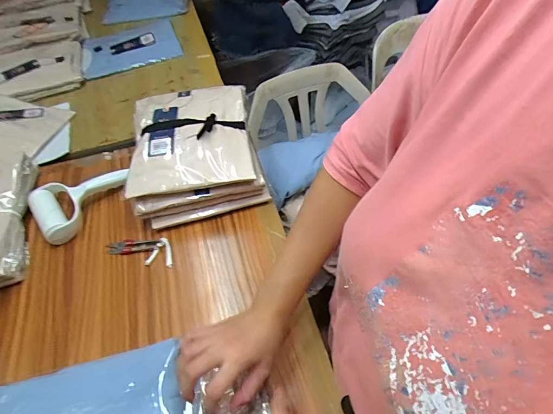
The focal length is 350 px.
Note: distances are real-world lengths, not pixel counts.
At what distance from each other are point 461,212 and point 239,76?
4.668 ft

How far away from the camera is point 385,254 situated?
9.14 inches

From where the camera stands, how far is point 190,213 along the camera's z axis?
1.963 feet

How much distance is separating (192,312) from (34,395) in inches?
8.16

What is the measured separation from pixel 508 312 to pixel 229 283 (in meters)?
0.418

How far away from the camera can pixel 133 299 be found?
0.576 m

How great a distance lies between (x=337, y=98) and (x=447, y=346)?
182.0 centimetres

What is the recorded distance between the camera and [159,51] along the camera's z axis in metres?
0.930

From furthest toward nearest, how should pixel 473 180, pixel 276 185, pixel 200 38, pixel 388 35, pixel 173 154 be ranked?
pixel 388 35, pixel 200 38, pixel 276 185, pixel 173 154, pixel 473 180

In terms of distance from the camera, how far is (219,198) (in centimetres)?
59.1

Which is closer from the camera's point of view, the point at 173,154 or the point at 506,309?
the point at 506,309

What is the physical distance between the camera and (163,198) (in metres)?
0.563

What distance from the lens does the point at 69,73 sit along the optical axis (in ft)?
2.901

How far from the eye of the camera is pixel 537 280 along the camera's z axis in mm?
160

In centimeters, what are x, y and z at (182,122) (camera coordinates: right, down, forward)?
(-16.4, -14.9, 61.6)

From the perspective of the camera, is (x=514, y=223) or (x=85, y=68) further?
(x=85, y=68)

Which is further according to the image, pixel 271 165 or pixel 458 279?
pixel 271 165

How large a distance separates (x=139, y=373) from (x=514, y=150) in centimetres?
45.2

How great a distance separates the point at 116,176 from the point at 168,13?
2.361 feet

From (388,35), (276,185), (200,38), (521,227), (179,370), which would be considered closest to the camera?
(521,227)

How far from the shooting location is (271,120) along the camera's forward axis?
5.100ft

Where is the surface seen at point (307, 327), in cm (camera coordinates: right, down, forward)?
(4.3, 16.7, 48.8)

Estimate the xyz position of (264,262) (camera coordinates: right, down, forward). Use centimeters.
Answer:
(-1.9, 8.8, 55.6)
